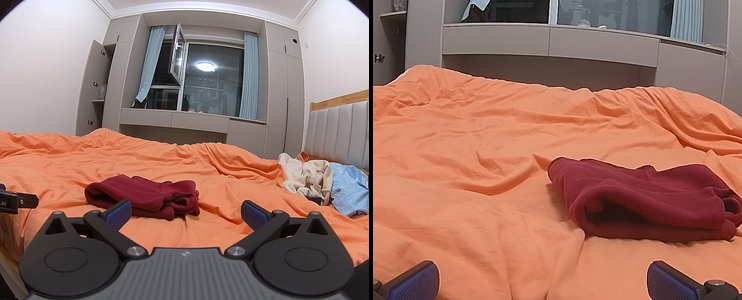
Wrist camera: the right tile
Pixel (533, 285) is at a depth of 0.198 m.
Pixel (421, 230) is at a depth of 0.220 m.
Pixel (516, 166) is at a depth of 0.598 m.
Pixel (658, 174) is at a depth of 0.544 m.
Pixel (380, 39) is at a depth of 2.006 m.
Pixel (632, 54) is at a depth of 1.917 m.
